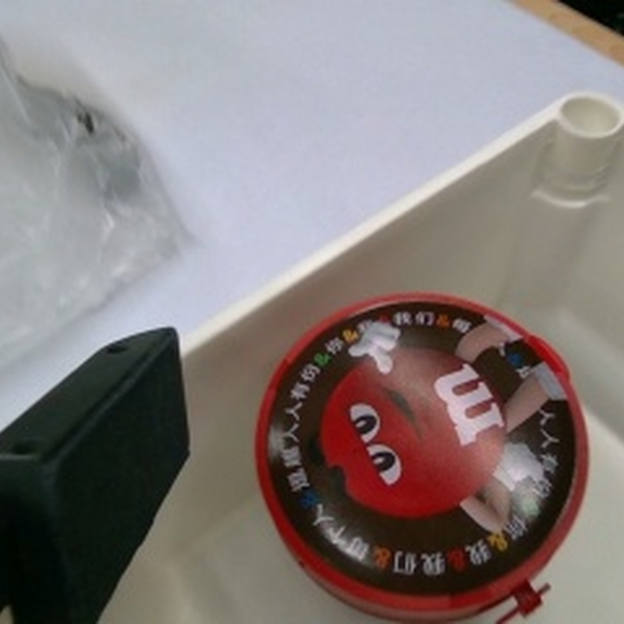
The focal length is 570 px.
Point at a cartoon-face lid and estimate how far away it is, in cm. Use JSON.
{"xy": [422, 448], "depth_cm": 10.6}
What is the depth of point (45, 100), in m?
0.210
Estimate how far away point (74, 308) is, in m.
0.219
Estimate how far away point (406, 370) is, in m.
0.115
